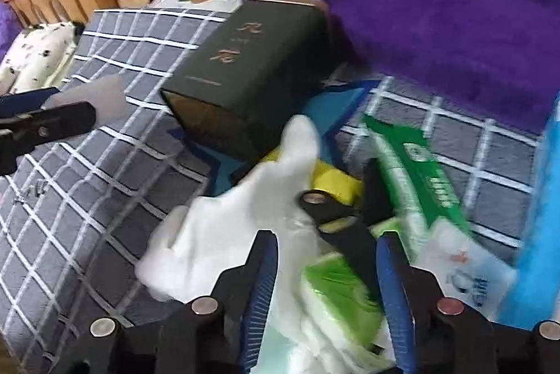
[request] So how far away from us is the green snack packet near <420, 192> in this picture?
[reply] About 183 mm
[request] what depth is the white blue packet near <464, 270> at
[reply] About 142 mm
